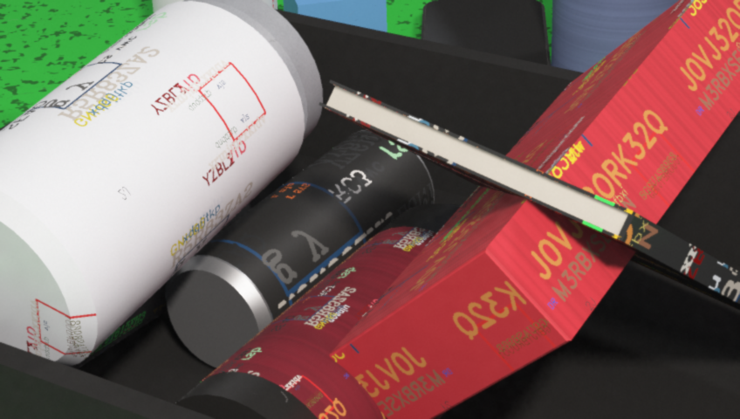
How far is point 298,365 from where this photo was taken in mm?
542

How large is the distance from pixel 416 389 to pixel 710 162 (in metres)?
0.227

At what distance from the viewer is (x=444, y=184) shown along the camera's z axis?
0.783 meters

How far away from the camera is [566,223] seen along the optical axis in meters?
0.502

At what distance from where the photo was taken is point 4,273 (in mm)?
548

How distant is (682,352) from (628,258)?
0.160m

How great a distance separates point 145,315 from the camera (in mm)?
655

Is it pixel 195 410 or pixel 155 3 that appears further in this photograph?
pixel 155 3

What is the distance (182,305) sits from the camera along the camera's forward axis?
25.47 inches

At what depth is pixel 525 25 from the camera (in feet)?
3.111

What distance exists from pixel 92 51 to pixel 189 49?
374 millimetres

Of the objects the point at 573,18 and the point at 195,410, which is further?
the point at 573,18

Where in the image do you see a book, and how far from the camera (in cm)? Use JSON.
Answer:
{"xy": [543, 194], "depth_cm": 49.4}

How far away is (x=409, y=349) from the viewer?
523 millimetres

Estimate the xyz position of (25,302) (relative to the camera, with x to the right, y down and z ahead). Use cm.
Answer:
(-11.6, 3.1, 55.1)

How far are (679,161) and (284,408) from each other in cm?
15.4

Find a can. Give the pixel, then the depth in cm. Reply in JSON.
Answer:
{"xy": [291, 243], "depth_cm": 65.0}

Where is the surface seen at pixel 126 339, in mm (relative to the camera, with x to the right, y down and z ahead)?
(-101, 54, 680)
